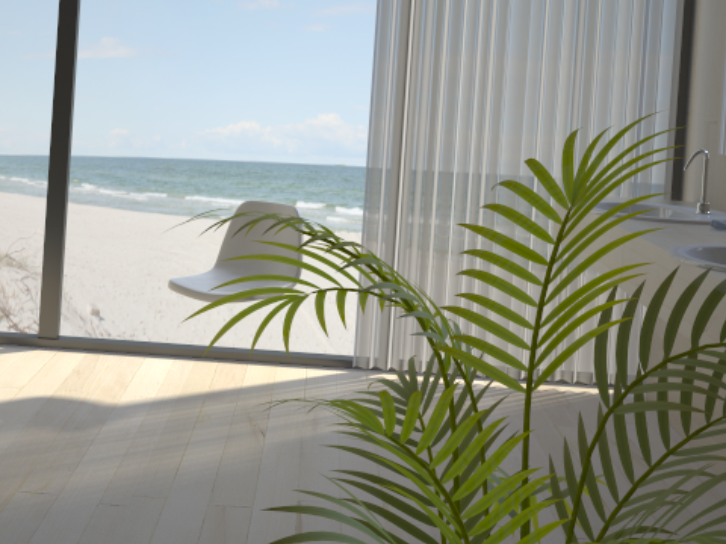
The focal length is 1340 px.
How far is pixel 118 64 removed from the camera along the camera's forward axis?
15237 millimetres

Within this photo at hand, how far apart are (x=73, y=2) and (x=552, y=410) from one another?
7.97 ft

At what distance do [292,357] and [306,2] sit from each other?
10.5 m

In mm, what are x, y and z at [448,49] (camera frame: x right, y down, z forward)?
(337, -872, 5210)

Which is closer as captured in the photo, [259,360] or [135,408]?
[135,408]

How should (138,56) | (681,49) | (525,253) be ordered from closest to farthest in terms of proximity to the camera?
1. (525,253)
2. (681,49)
3. (138,56)

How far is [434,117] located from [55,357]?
69.0 inches

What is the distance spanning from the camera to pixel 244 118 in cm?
1551

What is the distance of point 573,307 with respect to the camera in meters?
1.60

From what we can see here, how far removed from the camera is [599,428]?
65.4 inches

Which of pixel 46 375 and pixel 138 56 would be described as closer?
pixel 46 375

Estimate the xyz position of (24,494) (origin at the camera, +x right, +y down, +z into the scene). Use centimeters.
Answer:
(-90, 59, 365)

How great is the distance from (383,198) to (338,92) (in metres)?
10.3

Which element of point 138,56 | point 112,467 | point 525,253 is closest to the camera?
point 525,253

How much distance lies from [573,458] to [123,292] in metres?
11.8

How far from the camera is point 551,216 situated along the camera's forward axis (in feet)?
4.83

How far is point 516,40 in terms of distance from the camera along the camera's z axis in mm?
5197

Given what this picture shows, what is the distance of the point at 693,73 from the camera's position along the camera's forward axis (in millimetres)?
5267

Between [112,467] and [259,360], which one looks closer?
[112,467]

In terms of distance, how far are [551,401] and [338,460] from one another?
49.5 inches

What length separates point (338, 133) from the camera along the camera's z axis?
612 inches

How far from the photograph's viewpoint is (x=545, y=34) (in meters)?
5.18

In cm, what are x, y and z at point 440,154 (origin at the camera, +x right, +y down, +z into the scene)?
(31, -46, 527)
